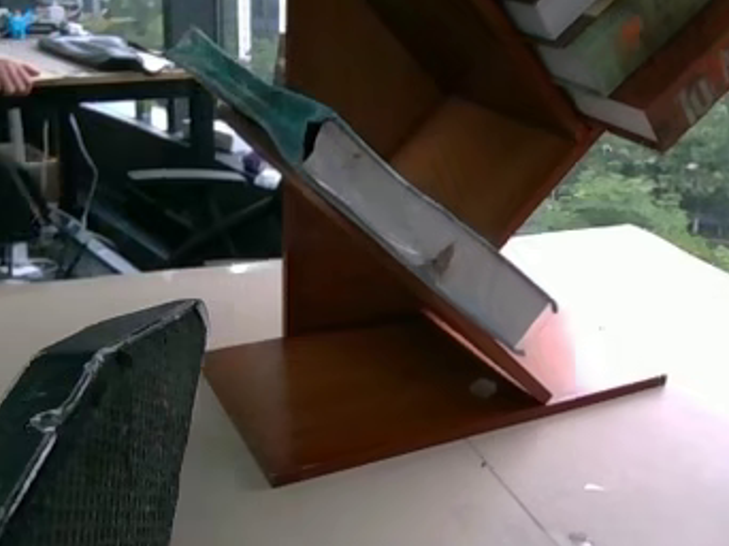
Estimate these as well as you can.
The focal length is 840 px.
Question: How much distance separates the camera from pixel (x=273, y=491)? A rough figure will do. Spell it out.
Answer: four hundred sixty millimetres

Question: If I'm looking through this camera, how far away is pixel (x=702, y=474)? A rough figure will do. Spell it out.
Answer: four hundred fifty-nine millimetres

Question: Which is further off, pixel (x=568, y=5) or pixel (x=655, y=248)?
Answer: pixel (x=655, y=248)

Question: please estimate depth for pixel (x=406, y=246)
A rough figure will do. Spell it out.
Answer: four hundred three millimetres

